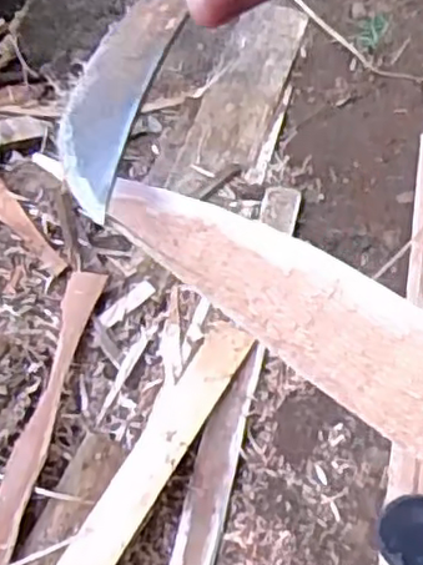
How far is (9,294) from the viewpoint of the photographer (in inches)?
40.14

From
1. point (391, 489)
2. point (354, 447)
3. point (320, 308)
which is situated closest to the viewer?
point (320, 308)

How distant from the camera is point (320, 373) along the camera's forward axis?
0.641ft

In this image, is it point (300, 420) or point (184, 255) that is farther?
point (300, 420)

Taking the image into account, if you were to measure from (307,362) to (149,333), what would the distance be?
2.812 ft

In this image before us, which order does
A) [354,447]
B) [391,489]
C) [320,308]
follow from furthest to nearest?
1. [354,447]
2. [391,489]
3. [320,308]

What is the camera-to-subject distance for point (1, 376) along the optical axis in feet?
3.15

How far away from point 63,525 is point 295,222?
0.50 metres

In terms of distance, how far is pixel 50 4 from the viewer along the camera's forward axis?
3.933 ft

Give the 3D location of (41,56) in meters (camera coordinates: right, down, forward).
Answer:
(-0.252, -0.335, 1.180)

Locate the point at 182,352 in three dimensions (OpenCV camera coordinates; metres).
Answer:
(-0.037, 0.089, 1.015)

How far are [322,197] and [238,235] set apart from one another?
36.76 inches

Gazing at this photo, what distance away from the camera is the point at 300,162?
1.14 meters

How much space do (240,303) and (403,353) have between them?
4.1 cm

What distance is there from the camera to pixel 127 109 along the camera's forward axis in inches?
7.75

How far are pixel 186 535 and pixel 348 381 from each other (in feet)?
2.58

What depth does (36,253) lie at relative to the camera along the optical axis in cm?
105.7

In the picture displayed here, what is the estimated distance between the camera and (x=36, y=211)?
1.08 meters

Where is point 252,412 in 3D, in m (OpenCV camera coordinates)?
(0.051, 0.162, 0.995)

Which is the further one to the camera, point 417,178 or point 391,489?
point 417,178

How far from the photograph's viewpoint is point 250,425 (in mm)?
988

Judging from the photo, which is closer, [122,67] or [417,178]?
[122,67]

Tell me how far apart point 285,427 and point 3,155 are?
1.742 feet
